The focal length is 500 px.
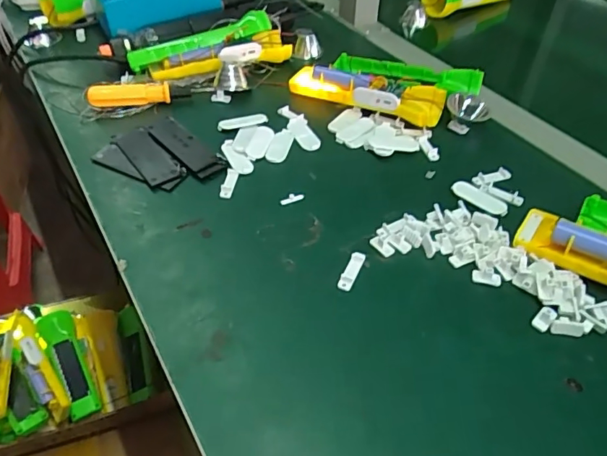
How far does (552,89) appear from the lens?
0.926 m

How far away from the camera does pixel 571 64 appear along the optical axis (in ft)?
2.935

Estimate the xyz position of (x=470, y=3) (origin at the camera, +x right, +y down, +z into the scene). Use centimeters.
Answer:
(25.2, -33.8, 75.3)

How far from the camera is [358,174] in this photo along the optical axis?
1.507 feet

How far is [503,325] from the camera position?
0.340 metres

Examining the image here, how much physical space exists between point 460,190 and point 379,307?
0.496 feet

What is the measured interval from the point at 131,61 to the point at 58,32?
7.00 inches

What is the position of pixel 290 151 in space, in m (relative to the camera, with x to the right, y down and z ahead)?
(-0.013, -0.073, 0.479)

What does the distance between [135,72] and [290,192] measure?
0.265m

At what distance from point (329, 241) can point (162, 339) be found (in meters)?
0.146

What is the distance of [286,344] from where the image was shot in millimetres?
328

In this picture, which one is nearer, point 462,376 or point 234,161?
point 462,376

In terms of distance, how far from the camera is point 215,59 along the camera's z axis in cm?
56.0

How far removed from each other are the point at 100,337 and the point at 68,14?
474 millimetres

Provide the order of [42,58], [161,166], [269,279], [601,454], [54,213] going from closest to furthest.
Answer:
[601,454] → [269,279] → [161,166] → [42,58] → [54,213]

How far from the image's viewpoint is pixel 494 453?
282 millimetres

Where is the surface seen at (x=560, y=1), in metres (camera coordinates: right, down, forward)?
(0.463, -0.408, 0.897)

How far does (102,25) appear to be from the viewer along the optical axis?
657 millimetres

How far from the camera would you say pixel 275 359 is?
1.052 ft

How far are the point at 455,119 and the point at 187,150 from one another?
0.884 ft

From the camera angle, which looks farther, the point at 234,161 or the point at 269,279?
the point at 234,161

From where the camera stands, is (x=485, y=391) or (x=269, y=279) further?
(x=269, y=279)

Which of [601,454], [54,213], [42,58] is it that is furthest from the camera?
[54,213]
